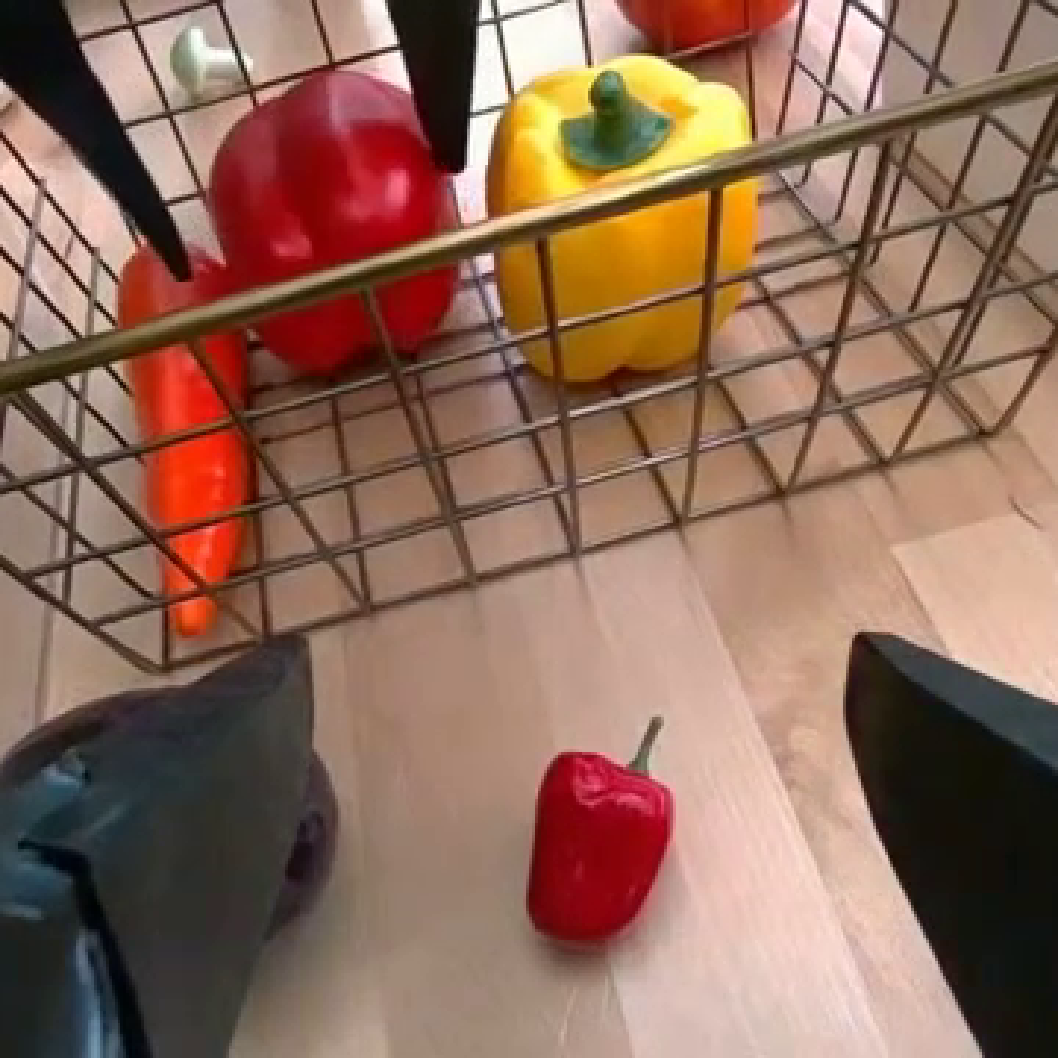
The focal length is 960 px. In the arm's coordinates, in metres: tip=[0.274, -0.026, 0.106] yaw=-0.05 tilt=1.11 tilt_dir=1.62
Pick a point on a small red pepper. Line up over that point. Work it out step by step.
Small red pepper: at (598, 839)
Where the gripper would land: (644, 990)
Offset right in the picture ≈ -0.005 m
Offset up in the picture ≈ 0.021 m
Picture right, in the arm's axes = (cos(yaw), sin(yaw)) = (cos(-0.05), sin(-0.05)) = (0.999, -0.050)
Picture up, in the arm's axes = (-sin(yaw), cos(yaw)) = (0.050, 0.999)
Move = offset right * picture right + offset up * picture up = -0.005 * (0.999, -0.050) + 0.021 * (0.050, 0.999) = (-0.004, 0.021) m
Target = tip + move = (0.274, -0.026) + (-0.004, 0.021) = (0.270, -0.005) m
Length of the move = sqrt((-0.004)^2 + 0.021^2) = 0.021 m
Lined up before the move (within 0.02 m)? 0.021 >= 0.02, so no
